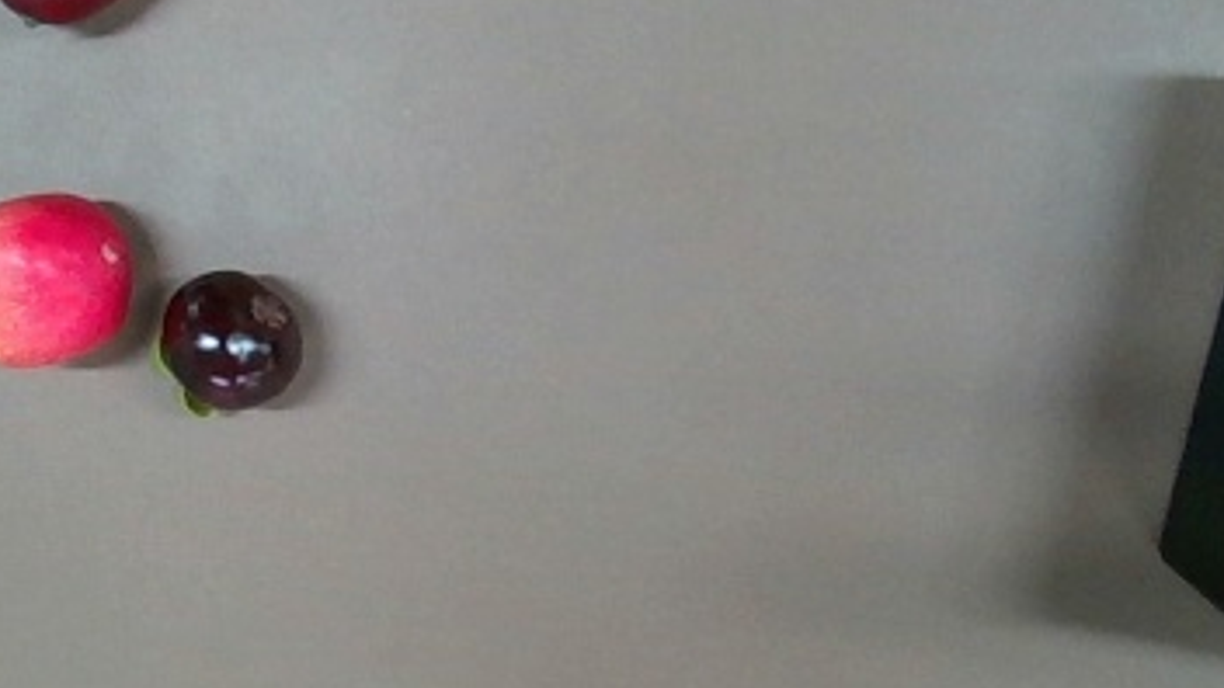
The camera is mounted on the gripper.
**Question:** Suppose the picture is rotated 270 degrees clockwise. Is the smooth pinkish-red fruit located at column 33, row 272 then in the top or bottom half? Format: JSON
**Answer:** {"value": "bottom"}

**Question:** In the camera image, which way does the gripper travel when it goes straight from the dark cherry-like fruit located at column 227, row 349 over to the smooth pinkish-red fruit located at column 33, row 272: left or right? Format: JSON
**Answer:** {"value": "left"}

**Question:** Should a rope on the dark cherry-like fruit located at column 227, row 349 be pulled rightwards to centre it in the frame? Format: JSON
**Answer:** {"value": "yes"}

